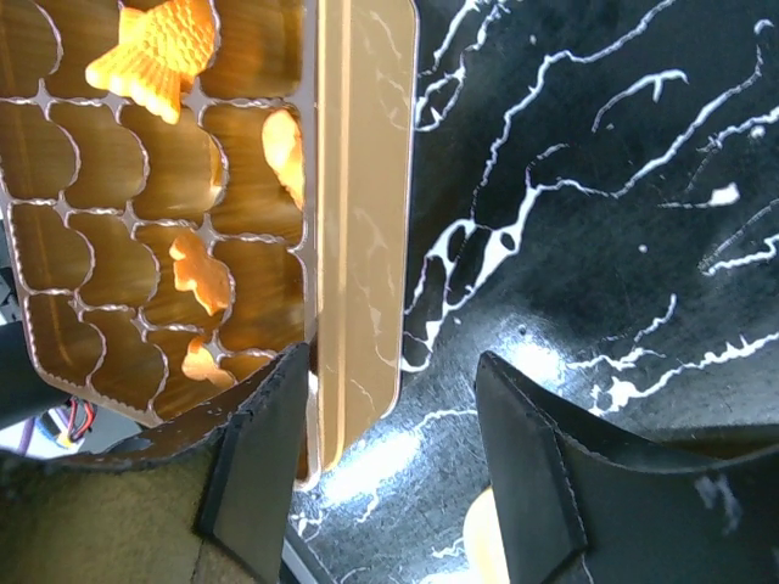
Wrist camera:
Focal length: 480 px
Does the ray from the fingers go within 2 inches of the tan cookie at 199,274? (Y/N) Answer: N
How much more must the gripper move forward for its fingers to be level with the tan cookie at 199,274? Measure in inches. Answer: 1.7 inches
